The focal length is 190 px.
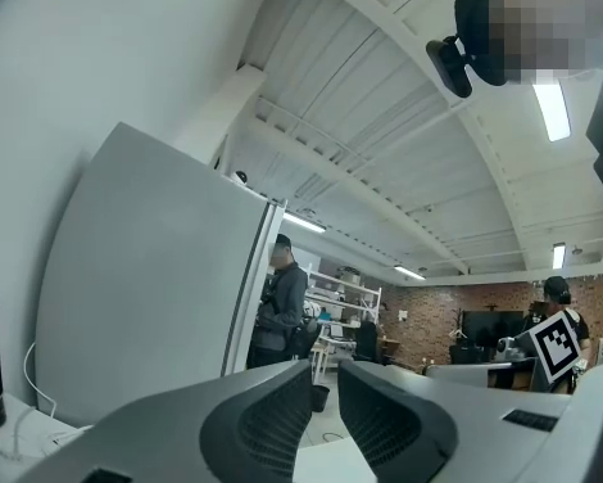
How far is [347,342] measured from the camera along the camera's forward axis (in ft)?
10.46

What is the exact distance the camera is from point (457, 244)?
317.5cm

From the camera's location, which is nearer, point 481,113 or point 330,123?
point 481,113

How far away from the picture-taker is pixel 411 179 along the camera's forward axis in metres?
2.19

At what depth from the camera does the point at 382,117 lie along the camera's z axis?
5.215ft

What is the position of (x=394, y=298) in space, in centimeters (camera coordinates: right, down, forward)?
(269.8, 165.5, 507.8)

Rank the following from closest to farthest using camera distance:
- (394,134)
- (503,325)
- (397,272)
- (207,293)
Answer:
(207,293), (394,134), (503,325), (397,272)

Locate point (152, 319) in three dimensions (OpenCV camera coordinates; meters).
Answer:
(-0.365, 0.176, 0.393)

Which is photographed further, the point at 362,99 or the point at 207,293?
the point at 362,99

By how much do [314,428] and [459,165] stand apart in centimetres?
328.9

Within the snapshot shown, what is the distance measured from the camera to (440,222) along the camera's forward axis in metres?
2.76

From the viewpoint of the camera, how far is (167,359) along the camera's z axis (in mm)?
391

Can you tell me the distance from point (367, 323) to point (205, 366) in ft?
10.38

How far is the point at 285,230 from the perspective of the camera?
4.04 m

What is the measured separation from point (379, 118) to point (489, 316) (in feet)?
13.85

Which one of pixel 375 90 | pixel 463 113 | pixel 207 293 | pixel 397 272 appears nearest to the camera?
pixel 207 293

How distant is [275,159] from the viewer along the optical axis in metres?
2.63

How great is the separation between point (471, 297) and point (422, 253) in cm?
171.1

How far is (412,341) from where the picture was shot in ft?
14.20

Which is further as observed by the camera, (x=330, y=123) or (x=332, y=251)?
(x=332, y=251)

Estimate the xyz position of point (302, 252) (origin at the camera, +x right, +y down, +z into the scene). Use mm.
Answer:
(10, 239, 4281)

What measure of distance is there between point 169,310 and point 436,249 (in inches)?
163.83

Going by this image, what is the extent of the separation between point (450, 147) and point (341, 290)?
3.27 meters
